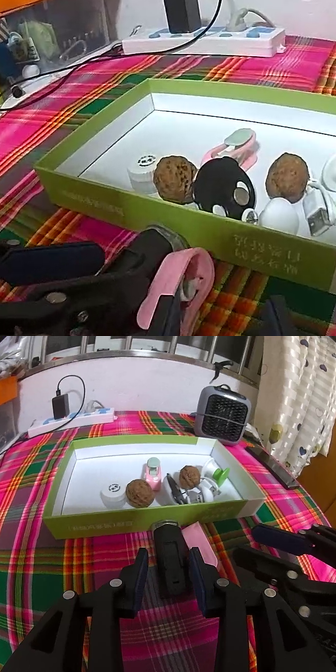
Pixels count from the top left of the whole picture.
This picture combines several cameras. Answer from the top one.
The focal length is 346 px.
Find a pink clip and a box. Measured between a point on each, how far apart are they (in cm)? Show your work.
Pink clip: at (177, 281), depth ≈ 14.7 cm
Box: at (276, 259), depth ≈ 16.0 cm
Gap in the image plane ≈ 4.6 cm
Depth gap = 16.0 − 14.7 = 1.3 cm
Straight-line distance = √(gap in the image plane² + depth gap²) = √(4.6² + 1.3²) = 4.8 cm
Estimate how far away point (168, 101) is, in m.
0.30
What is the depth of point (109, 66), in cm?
47.1
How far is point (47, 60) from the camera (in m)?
0.50
